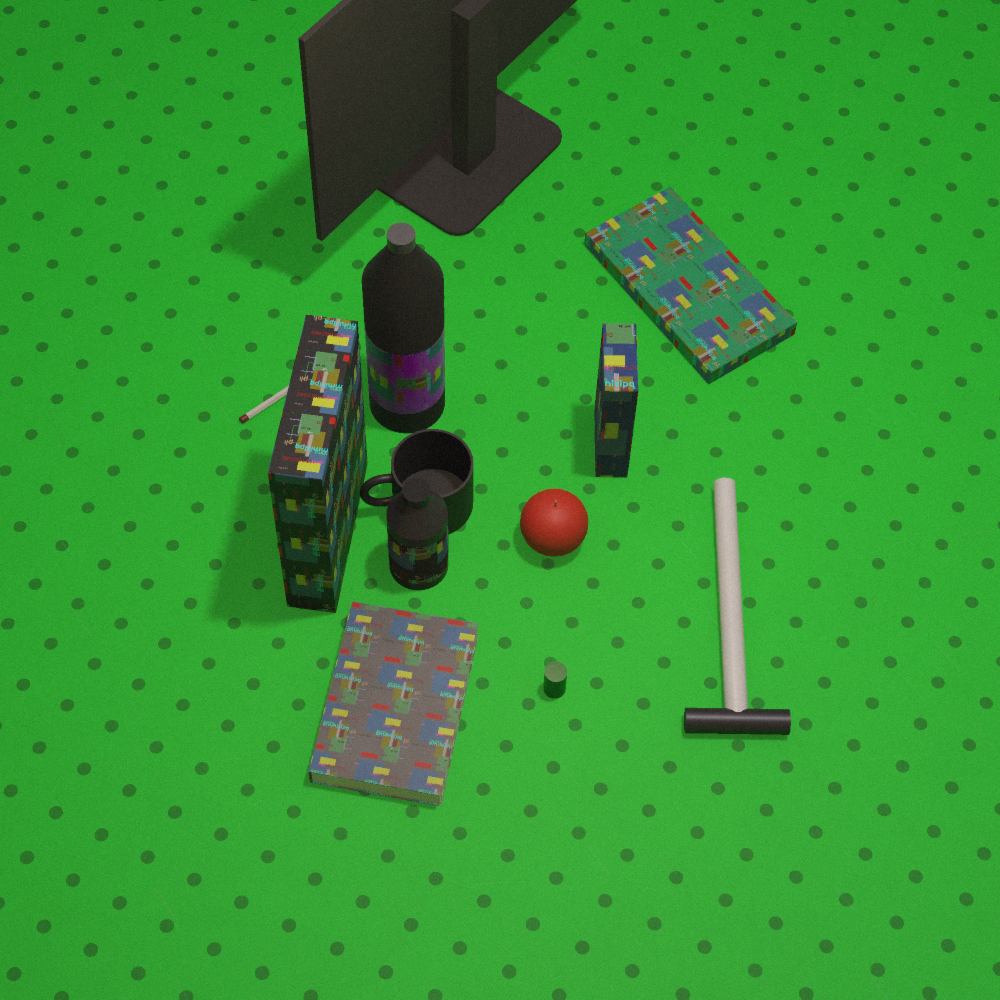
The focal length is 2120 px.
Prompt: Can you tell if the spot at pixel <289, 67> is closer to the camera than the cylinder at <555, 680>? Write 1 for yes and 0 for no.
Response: 0

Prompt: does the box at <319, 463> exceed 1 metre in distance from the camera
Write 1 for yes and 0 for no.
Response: 1

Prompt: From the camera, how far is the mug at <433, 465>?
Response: About 2.4 metres.

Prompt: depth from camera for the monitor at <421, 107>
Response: Close to 2.5 metres.

